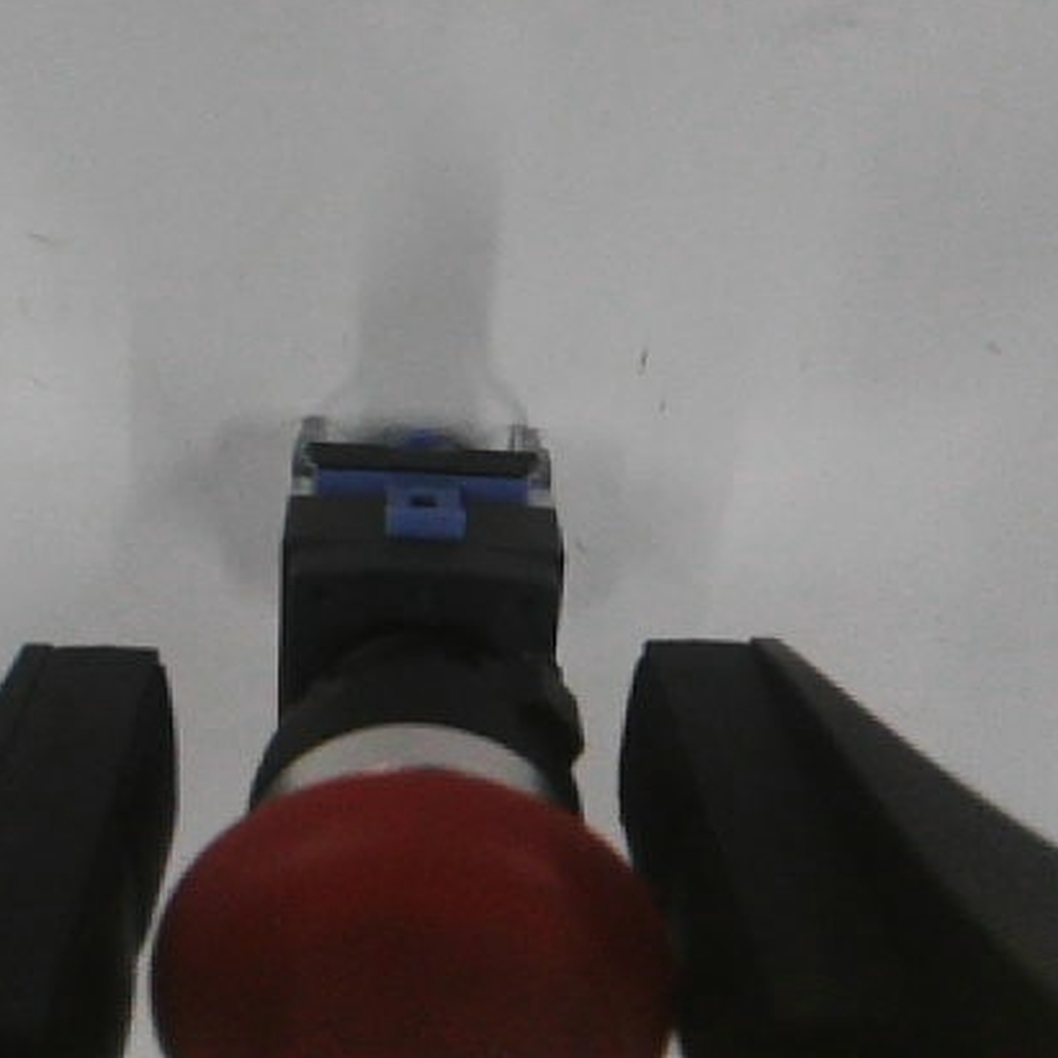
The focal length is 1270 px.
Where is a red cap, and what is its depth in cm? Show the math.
Position in the image: (423, 915)
Endpoints: (166, 913), (657, 913)
Size in pixels = 657 − 166 = 491 px
Actual size ≈ 3.5 cm
Distance = focal length × actual size / size in pixels = 1270 × 3.5 / 491 = 9.1 cm
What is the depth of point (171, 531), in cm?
16.7
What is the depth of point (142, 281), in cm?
15.5
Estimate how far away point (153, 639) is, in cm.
17.2
